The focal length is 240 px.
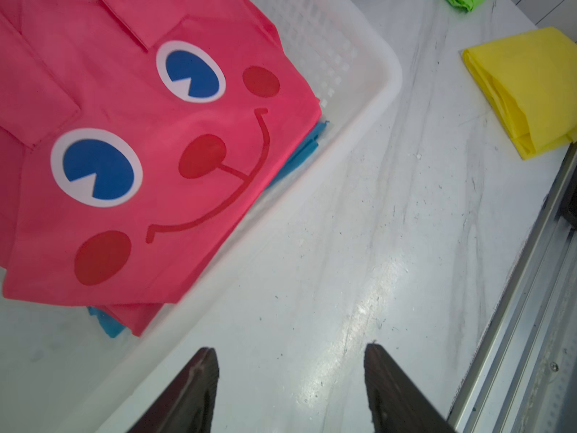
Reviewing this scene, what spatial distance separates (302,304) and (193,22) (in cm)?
26.1

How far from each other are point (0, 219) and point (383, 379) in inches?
8.33

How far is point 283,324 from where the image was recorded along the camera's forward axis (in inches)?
9.22

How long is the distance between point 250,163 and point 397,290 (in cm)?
21.1

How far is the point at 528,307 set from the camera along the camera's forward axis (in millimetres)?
322

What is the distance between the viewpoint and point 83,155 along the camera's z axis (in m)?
0.156

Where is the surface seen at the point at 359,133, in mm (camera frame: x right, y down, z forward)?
(53, -59, 185)

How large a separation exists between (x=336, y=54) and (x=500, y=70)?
334 millimetres

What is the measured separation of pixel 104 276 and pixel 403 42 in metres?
0.475

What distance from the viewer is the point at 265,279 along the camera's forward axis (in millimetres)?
240

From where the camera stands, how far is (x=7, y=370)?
172 millimetres

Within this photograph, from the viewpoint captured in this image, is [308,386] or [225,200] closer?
[225,200]

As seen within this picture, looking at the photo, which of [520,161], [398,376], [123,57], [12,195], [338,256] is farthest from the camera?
[520,161]

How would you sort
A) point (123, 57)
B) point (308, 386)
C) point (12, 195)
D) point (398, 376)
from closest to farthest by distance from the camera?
point (398, 376), point (12, 195), point (123, 57), point (308, 386)

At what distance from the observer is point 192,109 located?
0.187 meters

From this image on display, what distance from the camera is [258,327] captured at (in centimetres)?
22.7

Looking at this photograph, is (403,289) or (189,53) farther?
(403,289)

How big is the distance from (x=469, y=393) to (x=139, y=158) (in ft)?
1.273

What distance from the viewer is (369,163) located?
309 mm

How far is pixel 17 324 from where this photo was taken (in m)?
0.179

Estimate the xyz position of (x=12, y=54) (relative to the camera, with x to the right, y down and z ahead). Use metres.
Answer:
(-0.168, -0.092, 0.140)

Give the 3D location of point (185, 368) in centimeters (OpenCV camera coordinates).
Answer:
(-3.4, 4.7, 7.8)

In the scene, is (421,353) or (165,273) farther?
(421,353)
